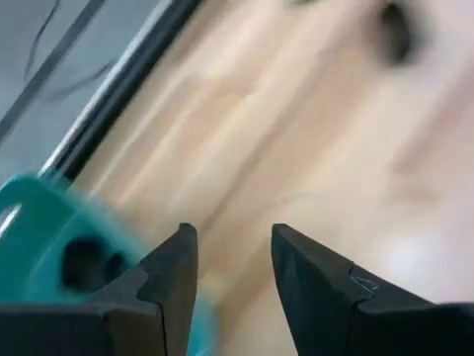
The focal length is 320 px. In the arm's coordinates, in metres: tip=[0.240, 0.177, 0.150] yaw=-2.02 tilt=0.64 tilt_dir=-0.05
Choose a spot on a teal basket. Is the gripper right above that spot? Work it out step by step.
Teal basket: at (4, 275)
Going straight down, the gripper lands at: (274, 248)
Gap right in the picture ≈ -0.236 m
Gap up in the picture ≈ -0.024 m
Picture right, in the arm's axes = (cos(yaw), sin(yaw)) = (cos(-2.02), sin(-2.02)) = (-0.434, -0.901)
Picture up, in the arm's axes = (-sin(yaw), cos(yaw)) = (0.901, -0.434)
Move = gap right * picture right + gap up * picture up = -0.236 * (-0.434, -0.901) + (-0.024) * (0.901, -0.434) = (0.081, 0.223) m
Target = tip + move = (0.240, 0.177) + (0.081, 0.223) = (0.321, 0.400) m
Length of the move = sqrt(0.081^2 + 0.223^2) = 0.237 m
Lined up (within 0.02 m)? 0.237 >= 0.02, so no
